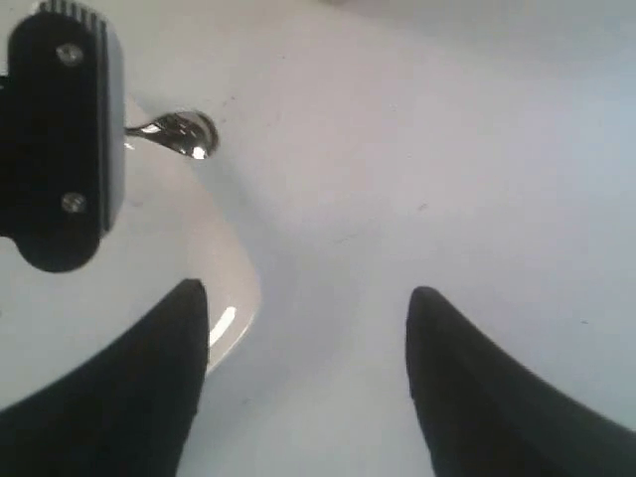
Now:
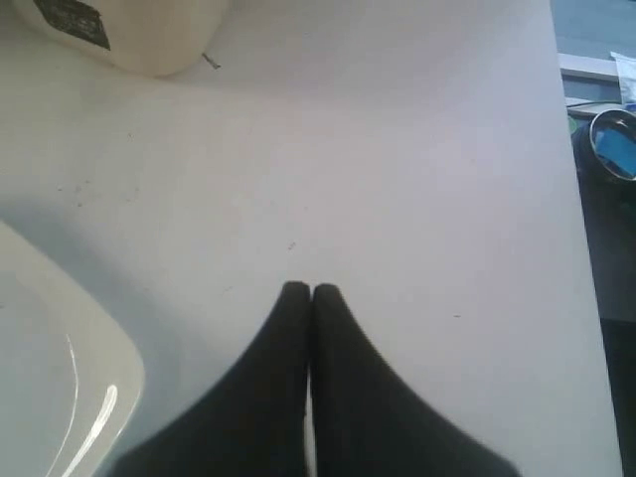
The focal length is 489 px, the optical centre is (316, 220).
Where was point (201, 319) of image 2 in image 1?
[322, 261]
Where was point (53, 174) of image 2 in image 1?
[203, 84]
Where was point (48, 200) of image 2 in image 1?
[195, 109]
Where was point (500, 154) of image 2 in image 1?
out of view
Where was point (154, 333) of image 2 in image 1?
[275, 264]
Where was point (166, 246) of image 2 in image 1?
[299, 180]
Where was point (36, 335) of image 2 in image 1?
[167, 239]
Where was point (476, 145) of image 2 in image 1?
out of view
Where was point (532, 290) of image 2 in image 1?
out of view
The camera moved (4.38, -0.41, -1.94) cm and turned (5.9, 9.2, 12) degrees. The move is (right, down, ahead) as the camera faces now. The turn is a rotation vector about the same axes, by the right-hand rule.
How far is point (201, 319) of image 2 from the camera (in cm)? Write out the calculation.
Same point in image 1: (322, 261)
Lens distortion: small
Without the rotation = (322, 261) rotated by (-5.9, -9.2, -12) degrees = (257, 319)
Disparity in x = 257 - 201 = 56 px
Pixels from centre = 257 - 316 = -59 px
Depth = (focal length * move right - pixels from centre * move ahead) / disparity = (489 * 4.38 - (-59) * (-1.94)) / 56 = (2141.82 - 114.46) / 56 = 2027.36 / 56 = 36.2 cm
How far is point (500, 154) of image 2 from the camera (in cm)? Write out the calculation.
Same point in image 1: out of view, so can't triangulate
Depth ≈ 46.0 cm
